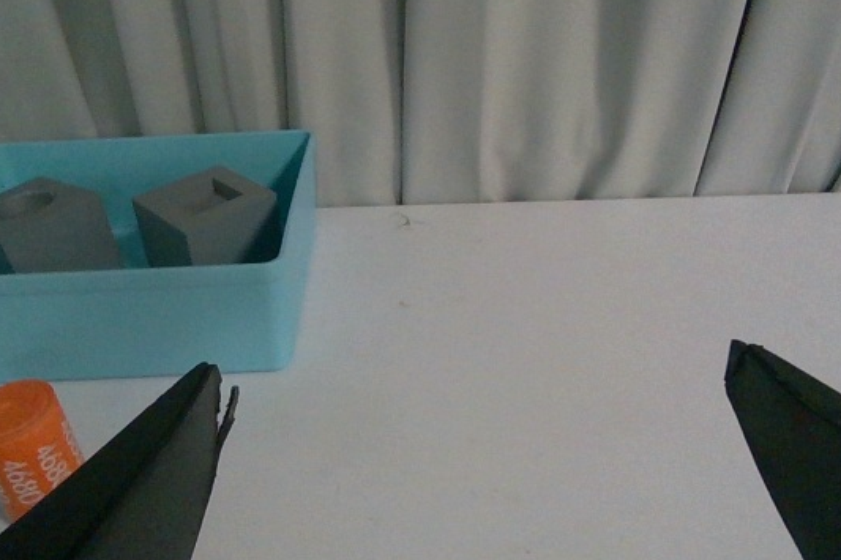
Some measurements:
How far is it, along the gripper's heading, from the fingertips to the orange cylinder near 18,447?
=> 14.9 cm more.
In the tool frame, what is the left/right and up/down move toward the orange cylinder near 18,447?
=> Move the gripper 20.9 cm left and 19.5 cm down.
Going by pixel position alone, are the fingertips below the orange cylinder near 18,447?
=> No.
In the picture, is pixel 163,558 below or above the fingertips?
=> Pixel 163,558 appears below the fingertips in the picture.
